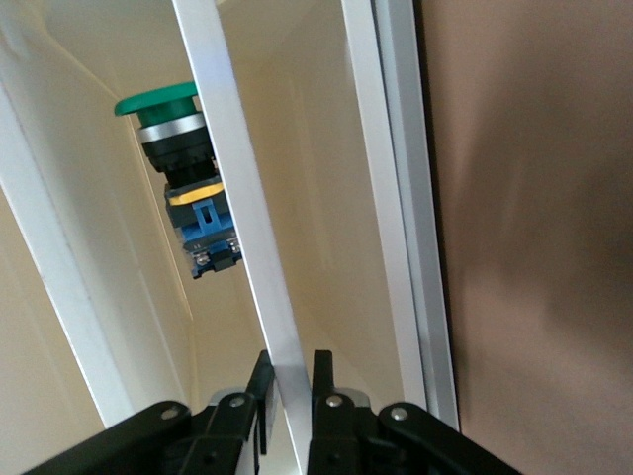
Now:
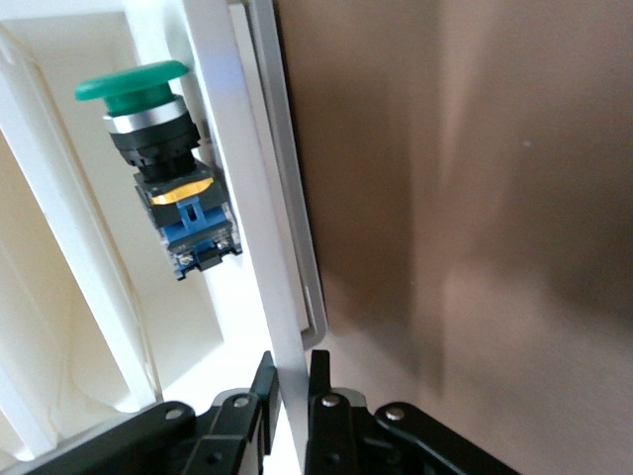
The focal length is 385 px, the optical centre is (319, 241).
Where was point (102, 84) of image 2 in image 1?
moved
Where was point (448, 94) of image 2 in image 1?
out of view
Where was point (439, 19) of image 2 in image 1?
out of view
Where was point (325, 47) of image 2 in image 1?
out of view
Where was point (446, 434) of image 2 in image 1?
on the gripper
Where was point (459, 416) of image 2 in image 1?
out of view
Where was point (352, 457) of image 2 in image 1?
on the gripper
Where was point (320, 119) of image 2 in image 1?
[501, 126]
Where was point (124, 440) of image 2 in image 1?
on the gripper
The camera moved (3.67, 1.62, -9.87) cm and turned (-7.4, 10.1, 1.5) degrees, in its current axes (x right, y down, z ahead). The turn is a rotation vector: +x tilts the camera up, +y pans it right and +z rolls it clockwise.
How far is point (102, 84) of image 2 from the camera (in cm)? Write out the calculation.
In image 1: it moved, so can't triangulate
Estimated depth ≈ 13.7 cm
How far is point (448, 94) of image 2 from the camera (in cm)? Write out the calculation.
In image 1: out of view, so can't triangulate
Estimated depth ≈ 14.0 cm
